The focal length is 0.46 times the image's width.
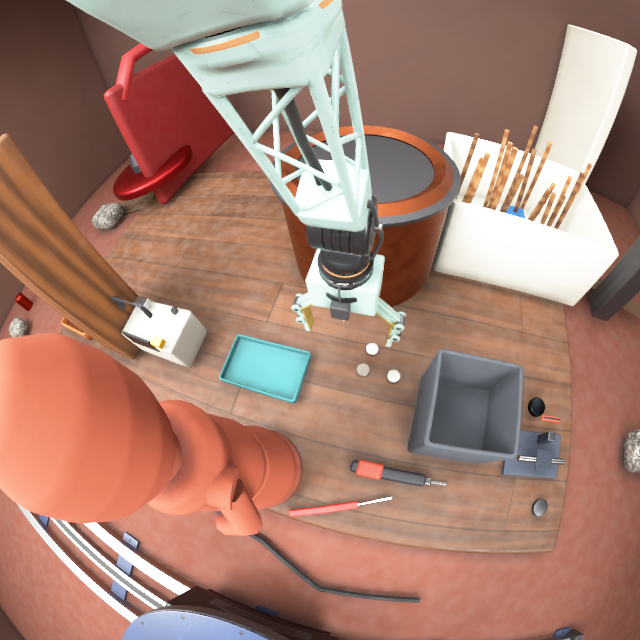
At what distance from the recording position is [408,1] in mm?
717

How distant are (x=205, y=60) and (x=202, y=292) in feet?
2.96

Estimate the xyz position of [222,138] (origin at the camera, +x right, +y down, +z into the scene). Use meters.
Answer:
(-0.575, -1.070, 1.449)

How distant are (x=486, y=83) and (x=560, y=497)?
1704 millimetres

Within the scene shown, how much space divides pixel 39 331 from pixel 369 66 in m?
2.15

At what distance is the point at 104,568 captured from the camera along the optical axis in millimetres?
502

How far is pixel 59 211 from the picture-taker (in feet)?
1.51

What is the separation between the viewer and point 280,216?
1.07 metres

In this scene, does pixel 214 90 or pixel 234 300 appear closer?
pixel 214 90

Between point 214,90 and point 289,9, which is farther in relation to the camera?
point 214,90

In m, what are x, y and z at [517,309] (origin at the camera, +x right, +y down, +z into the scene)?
(0.614, -0.033, 0.777)

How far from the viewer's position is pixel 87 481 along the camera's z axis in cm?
11.7

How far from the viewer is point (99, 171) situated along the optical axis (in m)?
1.60

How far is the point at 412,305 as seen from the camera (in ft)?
2.70

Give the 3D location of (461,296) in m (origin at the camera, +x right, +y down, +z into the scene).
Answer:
(0.427, -0.071, 0.820)

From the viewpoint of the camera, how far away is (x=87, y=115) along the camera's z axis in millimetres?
1288

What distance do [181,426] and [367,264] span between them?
0.34m

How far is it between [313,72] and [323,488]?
0.72 m

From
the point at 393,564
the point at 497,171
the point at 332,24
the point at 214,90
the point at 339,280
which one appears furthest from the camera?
the point at 497,171

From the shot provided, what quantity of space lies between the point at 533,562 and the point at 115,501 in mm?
945

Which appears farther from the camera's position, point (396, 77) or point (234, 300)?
point (396, 77)

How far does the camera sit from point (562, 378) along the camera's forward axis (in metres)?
0.65

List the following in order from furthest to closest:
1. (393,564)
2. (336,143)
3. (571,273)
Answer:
(571,273) → (393,564) → (336,143)
